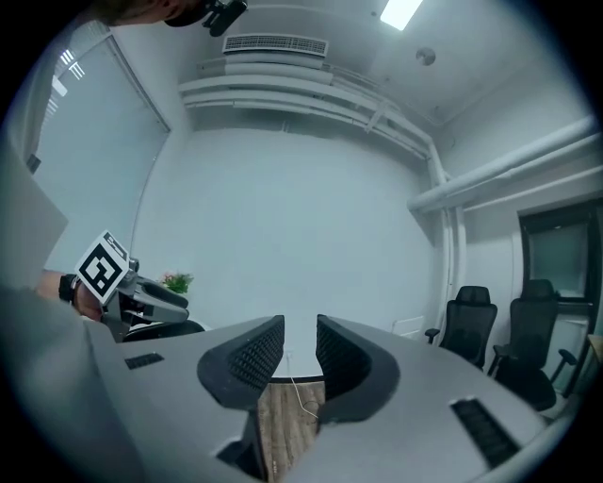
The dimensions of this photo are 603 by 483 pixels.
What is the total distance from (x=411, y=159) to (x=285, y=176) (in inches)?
80.25

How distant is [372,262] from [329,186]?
911 mm

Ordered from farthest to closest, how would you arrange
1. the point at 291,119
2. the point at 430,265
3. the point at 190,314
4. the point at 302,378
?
1. the point at 430,265
2. the point at 291,119
3. the point at 302,378
4. the point at 190,314

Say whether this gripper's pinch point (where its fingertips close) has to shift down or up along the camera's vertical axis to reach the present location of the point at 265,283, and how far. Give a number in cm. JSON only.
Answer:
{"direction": "down", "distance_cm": 27.1}

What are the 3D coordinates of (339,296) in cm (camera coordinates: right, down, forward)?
(34.8, 48.3, 129.6)

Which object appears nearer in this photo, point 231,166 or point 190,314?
point 190,314

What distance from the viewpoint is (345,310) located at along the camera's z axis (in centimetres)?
129.5

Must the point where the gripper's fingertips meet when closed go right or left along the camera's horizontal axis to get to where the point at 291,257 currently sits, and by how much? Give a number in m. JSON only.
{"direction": "left", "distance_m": 0.097}

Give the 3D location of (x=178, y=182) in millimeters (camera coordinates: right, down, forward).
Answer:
(-1287, -657, 1114)

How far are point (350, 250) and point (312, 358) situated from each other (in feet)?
3.73

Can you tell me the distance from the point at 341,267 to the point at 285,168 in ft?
3.69

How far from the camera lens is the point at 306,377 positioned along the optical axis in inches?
45.35

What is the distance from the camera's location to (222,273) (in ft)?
3.73

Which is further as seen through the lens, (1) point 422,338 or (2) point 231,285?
(1) point 422,338

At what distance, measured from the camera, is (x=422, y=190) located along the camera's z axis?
1684 mm

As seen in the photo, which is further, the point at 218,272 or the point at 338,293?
the point at 338,293

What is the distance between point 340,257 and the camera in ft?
4.37

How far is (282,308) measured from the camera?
1196mm

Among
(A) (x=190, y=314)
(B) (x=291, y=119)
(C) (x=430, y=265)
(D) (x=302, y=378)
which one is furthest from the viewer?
(C) (x=430, y=265)

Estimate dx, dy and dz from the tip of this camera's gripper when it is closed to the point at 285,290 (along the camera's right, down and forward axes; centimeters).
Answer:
(-15.4, 33.4, 110.8)

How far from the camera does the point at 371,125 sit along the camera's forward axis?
1.20 m

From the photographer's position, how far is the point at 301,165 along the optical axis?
4.436 ft

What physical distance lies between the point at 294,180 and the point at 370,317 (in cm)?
161.6

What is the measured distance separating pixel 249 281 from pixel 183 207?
97.8cm

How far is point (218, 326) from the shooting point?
107.8cm

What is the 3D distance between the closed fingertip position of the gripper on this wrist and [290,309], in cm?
122.0

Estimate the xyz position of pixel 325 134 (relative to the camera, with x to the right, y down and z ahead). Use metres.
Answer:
(0.268, -1.351, 1.449)
